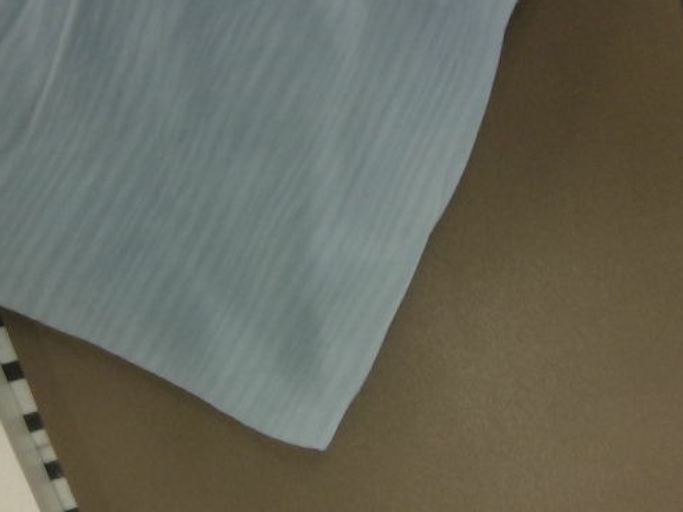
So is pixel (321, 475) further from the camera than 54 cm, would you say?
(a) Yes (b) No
(b) No
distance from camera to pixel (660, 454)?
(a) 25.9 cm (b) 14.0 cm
(a) 25.9 cm
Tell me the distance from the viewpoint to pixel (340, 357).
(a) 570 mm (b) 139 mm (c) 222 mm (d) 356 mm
(c) 222 mm
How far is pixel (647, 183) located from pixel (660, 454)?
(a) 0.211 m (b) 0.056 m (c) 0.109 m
(c) 0.109 m
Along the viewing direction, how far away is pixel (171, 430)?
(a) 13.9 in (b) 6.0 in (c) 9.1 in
(c) 9.1 in
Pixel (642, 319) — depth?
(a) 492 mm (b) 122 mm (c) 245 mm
(c) 245 mm
